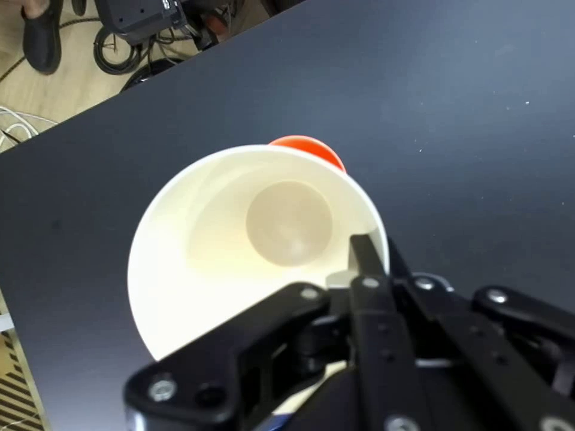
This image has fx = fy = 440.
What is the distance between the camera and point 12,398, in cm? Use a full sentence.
Relative to the camera, point 12,398 sits at a depth of 136.4 cm.

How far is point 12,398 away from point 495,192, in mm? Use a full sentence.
The actual distance between point 12,398 and point 495,192 is close to 1510 mm.

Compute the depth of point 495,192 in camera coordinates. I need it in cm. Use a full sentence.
From the lens, point 495,192 is about 47.9 cm away.

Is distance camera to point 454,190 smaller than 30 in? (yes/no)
Yes

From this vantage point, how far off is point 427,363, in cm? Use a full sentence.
The estimated depth of point 427,363 from the camera is 9.9 cm.

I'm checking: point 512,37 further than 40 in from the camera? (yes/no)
No

